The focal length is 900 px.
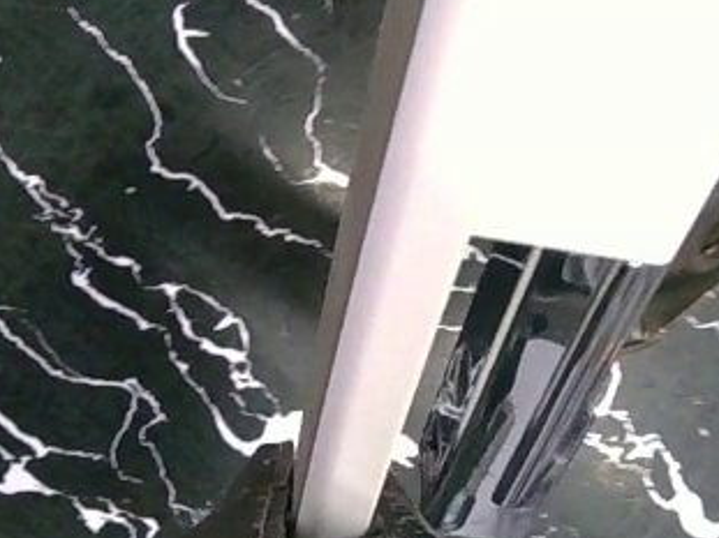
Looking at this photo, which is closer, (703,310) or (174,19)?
(174,19)

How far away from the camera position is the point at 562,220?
7.2cm

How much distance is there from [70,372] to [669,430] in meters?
0.16

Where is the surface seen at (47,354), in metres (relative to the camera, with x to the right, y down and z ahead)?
(-0.076, 0.021, 0.216)

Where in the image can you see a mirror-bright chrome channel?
[514, 395]

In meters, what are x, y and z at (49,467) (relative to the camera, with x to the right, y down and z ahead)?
(-0.076, 0.049, 0.215)

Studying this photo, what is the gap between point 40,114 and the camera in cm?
21.7

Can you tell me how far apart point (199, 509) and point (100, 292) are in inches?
2.35

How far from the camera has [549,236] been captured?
0.07 meters

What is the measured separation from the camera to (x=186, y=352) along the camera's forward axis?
0.22m

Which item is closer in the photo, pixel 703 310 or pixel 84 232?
pixel 84 232

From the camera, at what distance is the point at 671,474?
9.86 inches

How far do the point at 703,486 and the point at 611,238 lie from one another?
8.12 inches

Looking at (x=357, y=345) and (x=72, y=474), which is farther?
(x=72, y=474)

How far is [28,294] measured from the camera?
21.5 cm

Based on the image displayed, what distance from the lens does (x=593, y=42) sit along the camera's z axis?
0.07 meters

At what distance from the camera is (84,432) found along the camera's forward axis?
0.22 m

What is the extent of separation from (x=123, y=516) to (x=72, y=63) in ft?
0.36
